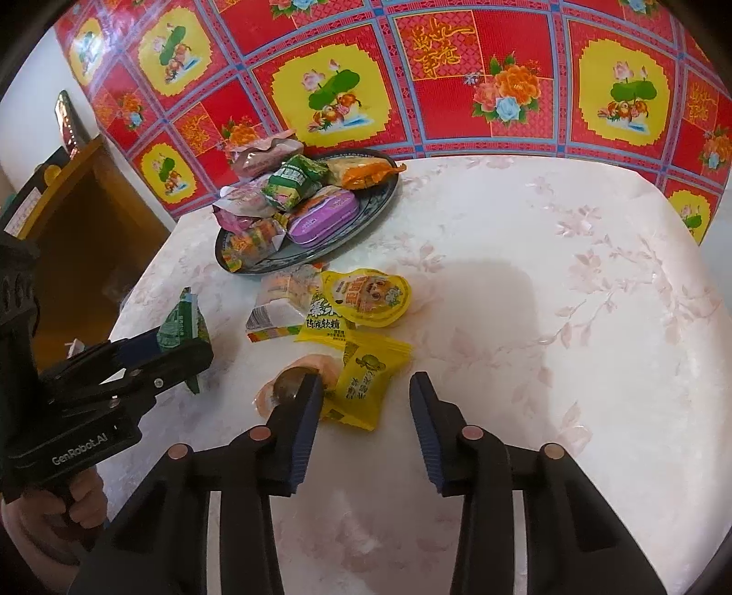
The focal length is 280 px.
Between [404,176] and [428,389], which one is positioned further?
[404,176]

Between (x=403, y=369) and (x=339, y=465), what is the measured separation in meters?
0.056

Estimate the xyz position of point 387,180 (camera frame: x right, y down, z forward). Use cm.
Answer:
(1.6, -9.7, 20.0)

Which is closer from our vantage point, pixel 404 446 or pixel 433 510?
pixel 433 510

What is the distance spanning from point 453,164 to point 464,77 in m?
0.085

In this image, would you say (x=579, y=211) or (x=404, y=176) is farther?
(x=404, y=176)

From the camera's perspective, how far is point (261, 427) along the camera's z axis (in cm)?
7.7

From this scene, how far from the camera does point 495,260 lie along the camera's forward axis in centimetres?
15.1

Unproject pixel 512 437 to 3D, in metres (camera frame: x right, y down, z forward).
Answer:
(0.062, 0.056, 0.098)

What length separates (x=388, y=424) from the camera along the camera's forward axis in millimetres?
121

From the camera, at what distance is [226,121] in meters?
0.242

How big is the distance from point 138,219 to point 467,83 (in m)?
0.550

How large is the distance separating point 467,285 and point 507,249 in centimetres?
3.7

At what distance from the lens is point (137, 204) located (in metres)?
0.364

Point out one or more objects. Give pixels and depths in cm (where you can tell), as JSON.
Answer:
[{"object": "plate", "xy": [371, 206]}, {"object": "green packet", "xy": [183, 321], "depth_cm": 13.2}, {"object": "yellow candy packet", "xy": [325, 327], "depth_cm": 14.5}, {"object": "wooden cabinet", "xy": [92, 206]}, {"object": "brown round sweet", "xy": [293, 385]}, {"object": "clear-wrapped packet", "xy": [279, 311]}]

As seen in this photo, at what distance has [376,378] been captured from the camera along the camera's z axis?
12.1cm

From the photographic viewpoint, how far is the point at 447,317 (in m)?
0.142

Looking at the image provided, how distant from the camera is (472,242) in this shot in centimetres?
16.3
